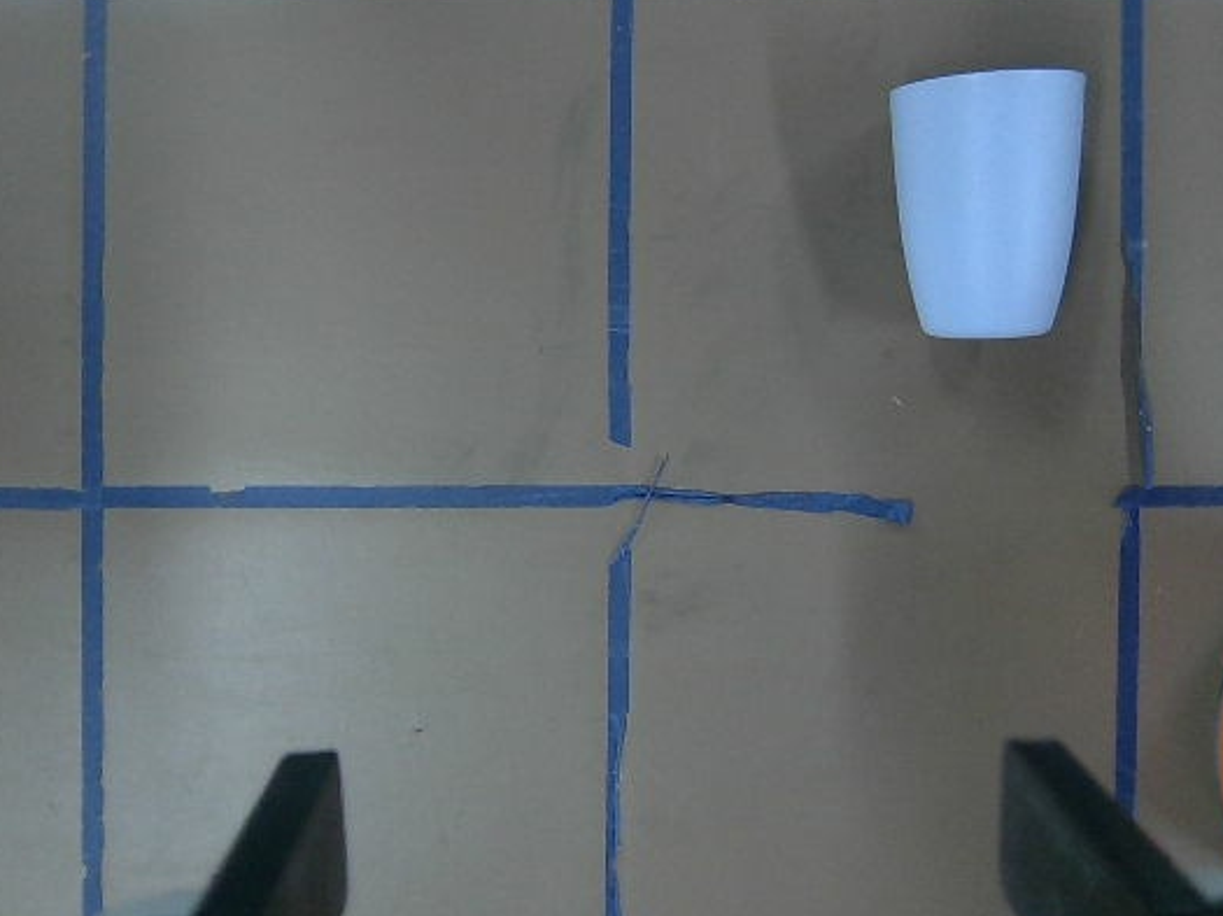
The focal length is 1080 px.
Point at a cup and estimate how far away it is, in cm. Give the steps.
Position in the image: (986, 143)
Opposite edges: (987, 73), (987, 336)
Apparent size = 336 − 73 = 263 px
Real size ≈ 10.7 cm
Distance from the camera = focal length × real size / apparent size = 1080 × 10.7 / 263 = 43.9 cm
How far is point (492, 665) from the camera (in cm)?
50.7
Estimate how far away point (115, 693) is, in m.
0.506
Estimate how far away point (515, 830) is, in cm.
50.8
